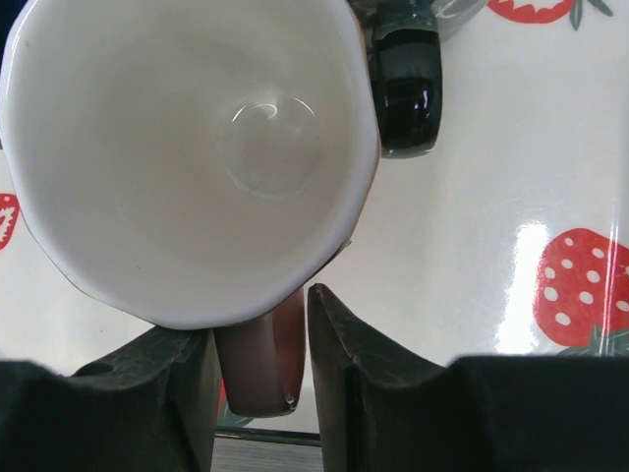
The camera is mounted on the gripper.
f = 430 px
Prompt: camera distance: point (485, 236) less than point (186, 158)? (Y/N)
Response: N

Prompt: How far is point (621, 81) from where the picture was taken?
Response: 17.5 cm

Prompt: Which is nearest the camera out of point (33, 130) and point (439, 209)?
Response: point (33, 130)

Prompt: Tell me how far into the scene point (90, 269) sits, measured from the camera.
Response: 9.3 cm

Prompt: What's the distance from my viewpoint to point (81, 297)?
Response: 21.7 cm

